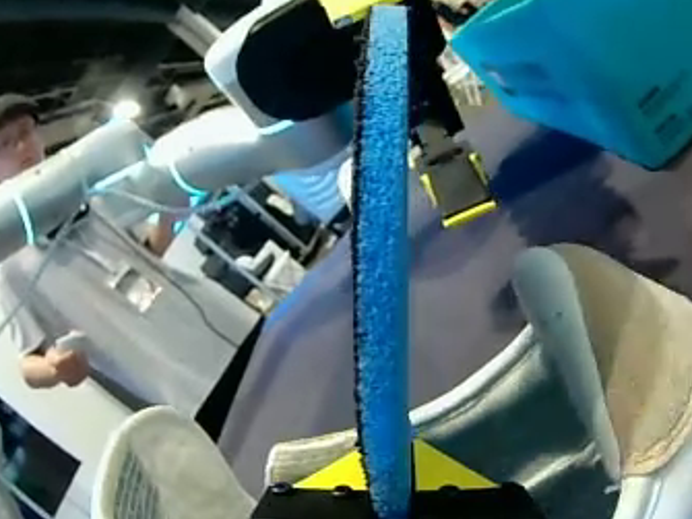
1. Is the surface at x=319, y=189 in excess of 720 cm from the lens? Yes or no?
no
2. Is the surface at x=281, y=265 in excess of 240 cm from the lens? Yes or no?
yes
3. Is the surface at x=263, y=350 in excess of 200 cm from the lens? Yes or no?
no
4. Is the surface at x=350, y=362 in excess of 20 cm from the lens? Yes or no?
yes
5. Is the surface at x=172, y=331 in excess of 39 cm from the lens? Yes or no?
yes
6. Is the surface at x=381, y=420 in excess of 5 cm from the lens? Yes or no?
yes
